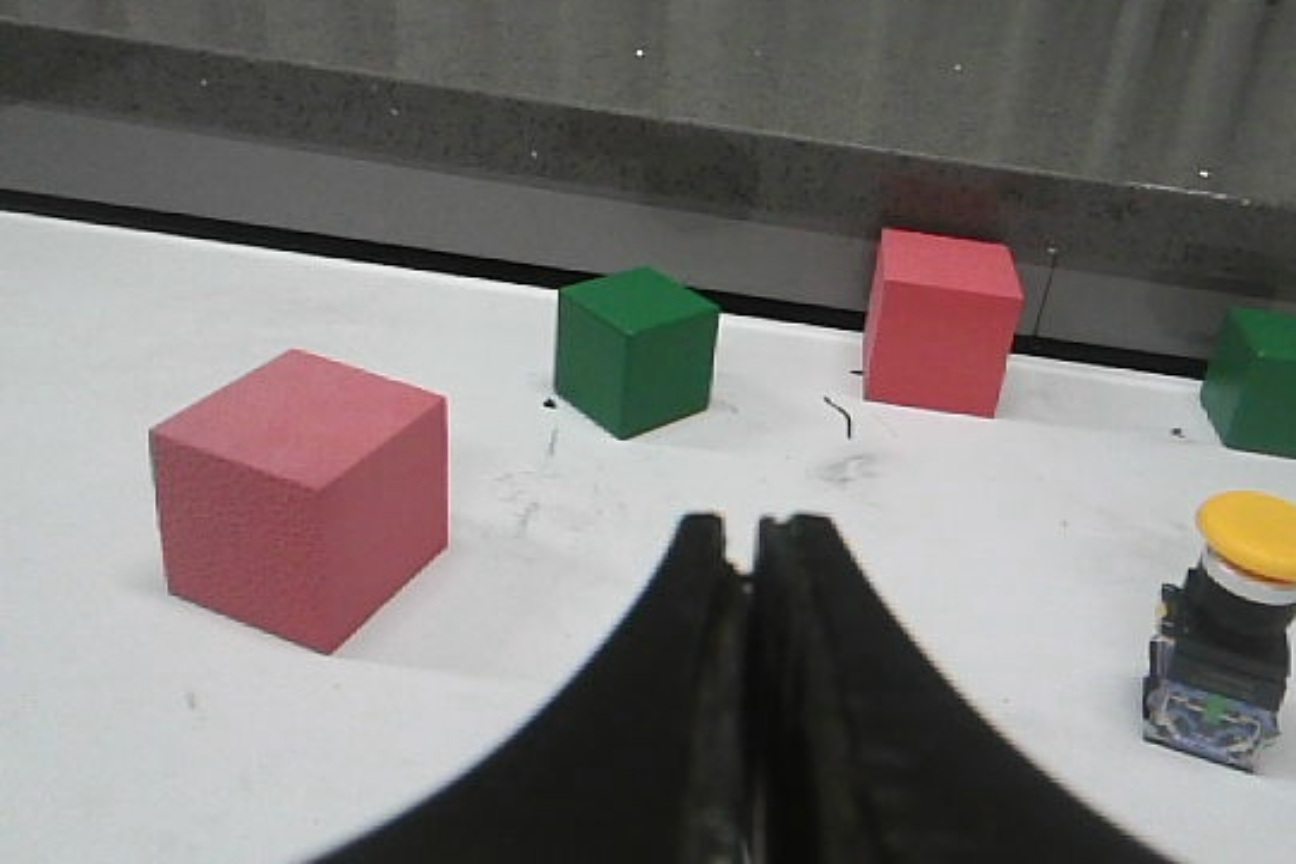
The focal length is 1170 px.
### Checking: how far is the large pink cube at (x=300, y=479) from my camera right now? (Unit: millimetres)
Approximately 321 mm

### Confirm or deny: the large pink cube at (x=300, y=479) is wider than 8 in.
No

